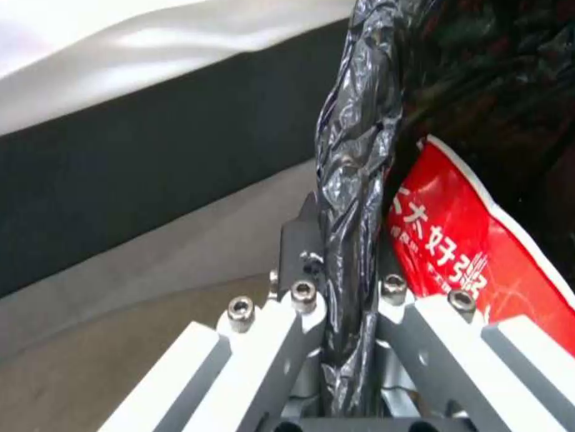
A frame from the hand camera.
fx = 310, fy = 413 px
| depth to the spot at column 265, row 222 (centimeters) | 40.7 |
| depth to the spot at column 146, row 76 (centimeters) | 21.4 |
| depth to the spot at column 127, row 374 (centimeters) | 41.3 |
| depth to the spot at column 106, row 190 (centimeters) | 25.1 |
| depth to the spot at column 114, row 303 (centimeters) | 45.9 |
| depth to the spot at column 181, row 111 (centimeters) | 25.1 |
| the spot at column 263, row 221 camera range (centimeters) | 40.7 |
